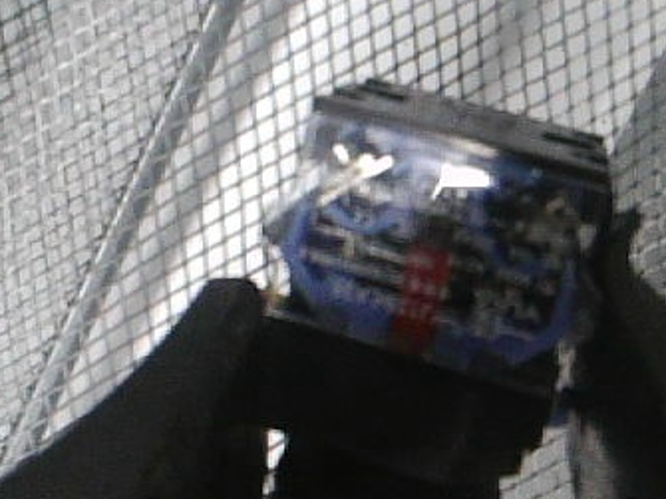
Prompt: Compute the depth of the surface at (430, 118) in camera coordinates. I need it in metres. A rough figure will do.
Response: The surface at (430, 118) sits about 0.11 m away.

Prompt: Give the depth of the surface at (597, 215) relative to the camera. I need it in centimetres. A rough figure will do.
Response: Its depth is about 11 cm.

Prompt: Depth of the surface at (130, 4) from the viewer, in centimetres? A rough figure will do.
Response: Estimated at 24 cm.

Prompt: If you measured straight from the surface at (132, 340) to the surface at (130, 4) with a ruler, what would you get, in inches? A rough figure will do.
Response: About 3 in.

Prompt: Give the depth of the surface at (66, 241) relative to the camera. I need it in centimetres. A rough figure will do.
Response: It's about 26 cm away.

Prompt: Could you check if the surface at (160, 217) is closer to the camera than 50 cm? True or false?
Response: true

